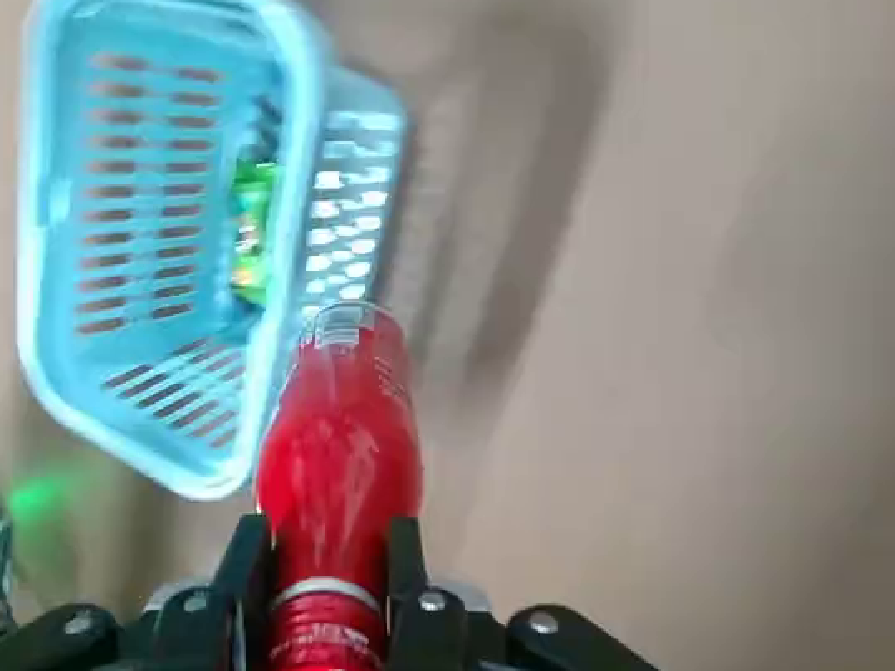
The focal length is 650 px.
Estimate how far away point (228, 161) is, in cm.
58.0
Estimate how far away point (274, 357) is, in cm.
38.3
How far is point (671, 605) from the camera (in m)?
0.478
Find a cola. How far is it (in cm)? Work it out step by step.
Location: (337, 467)
Edge pixels: (257, 508), (418, 510)
Size in pixels = sqrt((418 - 257)^2 + (510 - 508)^2) = 161 px
Real size: about 4.4 cm
Distance = focal length * real size / size in pixels = 650 * 4.4 / 161 = 17.8 cm
